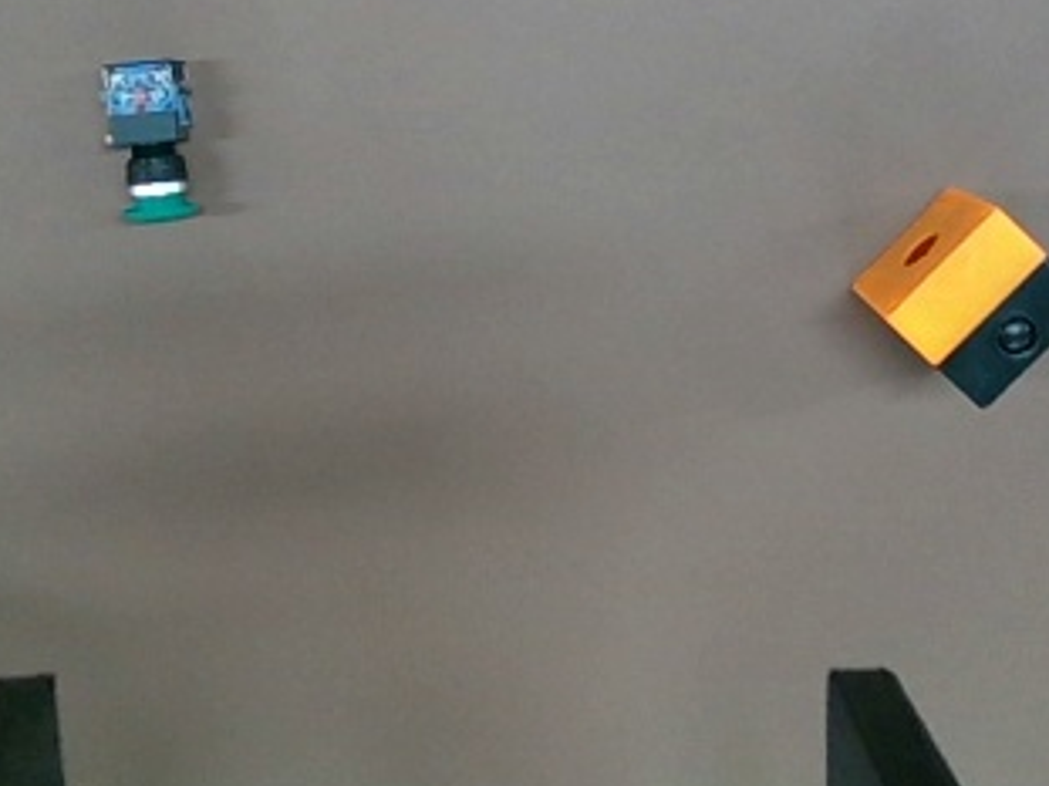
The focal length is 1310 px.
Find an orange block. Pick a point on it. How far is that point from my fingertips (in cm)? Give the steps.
Where the fingertips would meet: at (444, 696), depth: about 16.4 cm
Orange block: at (962, 258), depth: about 59.0 cm
Ahead = object depth - fingertip depth = 59.0 - 16.4 = 42.6 cm
Right of the fingertips: about 20.6 cm
Down from the fingertips: about -4.3 cm
Total distance = sqrt(ahead^2 + right^2 + down^2) = sqrt(42.6^2 + 20.6^2 + (-4.3)^2) = 47.5 cm
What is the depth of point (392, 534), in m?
0.694
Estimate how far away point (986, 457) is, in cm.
68.2
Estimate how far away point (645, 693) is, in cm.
70.7
